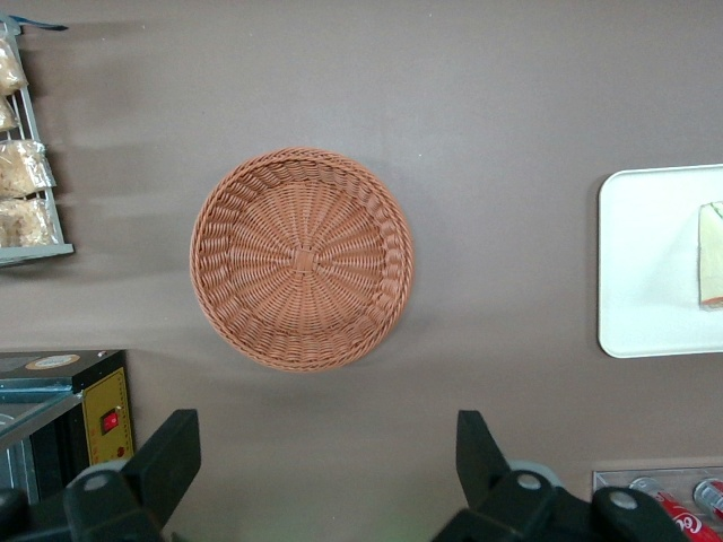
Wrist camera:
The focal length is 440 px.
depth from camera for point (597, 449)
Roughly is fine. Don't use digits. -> Sixty-five centimetres
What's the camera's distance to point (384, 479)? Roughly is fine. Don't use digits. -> Sixty-seven centimetres
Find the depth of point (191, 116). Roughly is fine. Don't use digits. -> Sixty centimetres
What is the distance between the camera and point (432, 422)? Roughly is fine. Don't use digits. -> Sixty-five centimetres
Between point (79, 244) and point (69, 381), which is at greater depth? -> Point (79, 244)
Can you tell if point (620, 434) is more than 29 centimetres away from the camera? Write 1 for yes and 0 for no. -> 1
